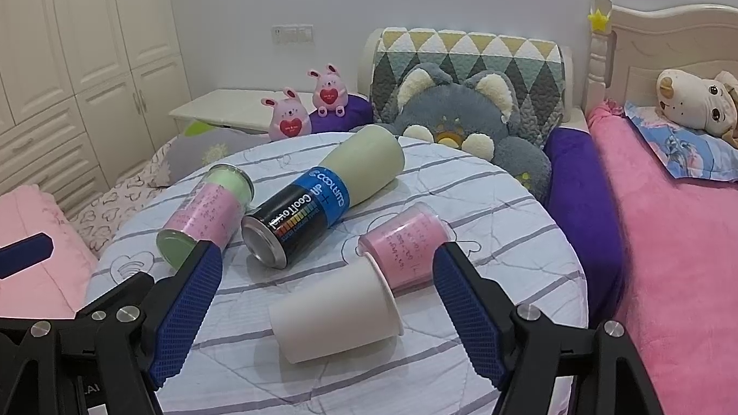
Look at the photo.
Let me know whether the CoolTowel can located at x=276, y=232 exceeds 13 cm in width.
No
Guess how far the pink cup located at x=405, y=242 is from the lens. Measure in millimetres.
Approximately 271 mm
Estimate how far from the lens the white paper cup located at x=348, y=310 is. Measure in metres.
Approximately 0.214 m
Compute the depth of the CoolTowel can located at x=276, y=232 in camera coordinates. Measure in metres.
Approximately 0.306 m
